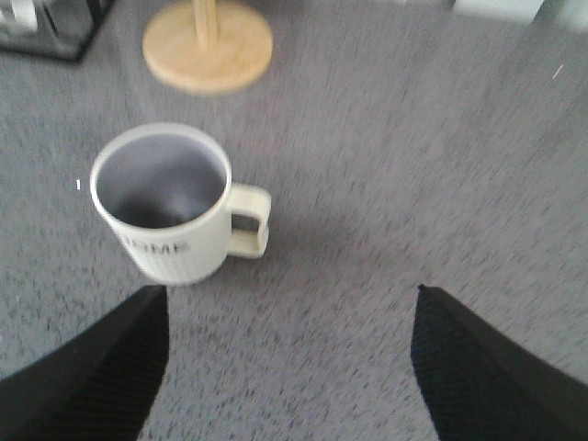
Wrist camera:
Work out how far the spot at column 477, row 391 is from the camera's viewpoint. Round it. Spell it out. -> three inches
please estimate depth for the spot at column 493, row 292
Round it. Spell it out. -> fourteen inches
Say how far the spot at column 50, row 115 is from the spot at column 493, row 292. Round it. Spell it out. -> sixteen inches
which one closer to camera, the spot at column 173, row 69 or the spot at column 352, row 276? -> the spot at column 352, row 276
